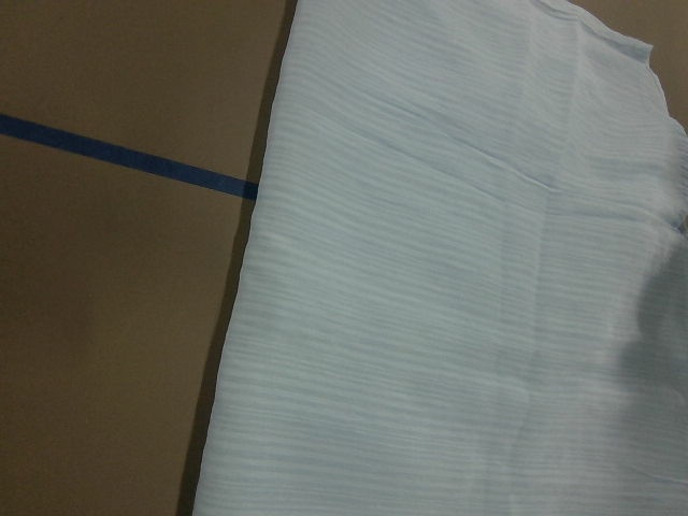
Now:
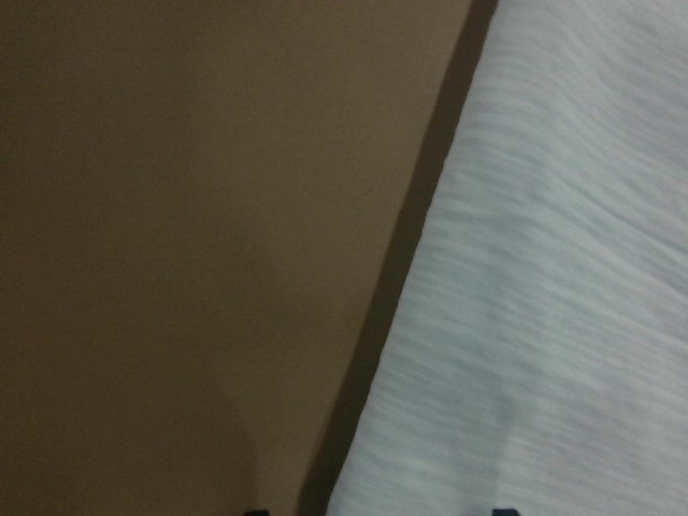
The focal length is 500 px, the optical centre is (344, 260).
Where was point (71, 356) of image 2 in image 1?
out of view
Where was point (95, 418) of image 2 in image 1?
out of view
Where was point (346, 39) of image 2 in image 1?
[103, 486]
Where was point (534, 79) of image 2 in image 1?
[238, 482]
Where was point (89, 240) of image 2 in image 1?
out of view
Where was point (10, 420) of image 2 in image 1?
out of view
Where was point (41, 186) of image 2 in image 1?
out of view
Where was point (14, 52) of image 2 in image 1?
out of view
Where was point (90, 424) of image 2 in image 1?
out of view
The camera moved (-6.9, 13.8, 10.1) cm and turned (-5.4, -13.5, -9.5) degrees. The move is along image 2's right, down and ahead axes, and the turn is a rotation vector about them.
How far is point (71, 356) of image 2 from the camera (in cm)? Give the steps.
Same point in image 1: out of view, so can't triangulate
Estimated depth: about 14.8 cm
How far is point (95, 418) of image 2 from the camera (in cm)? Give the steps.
Same point in image 1: out of view, so can't triangulate
Estimated depth: about 14.8 cm
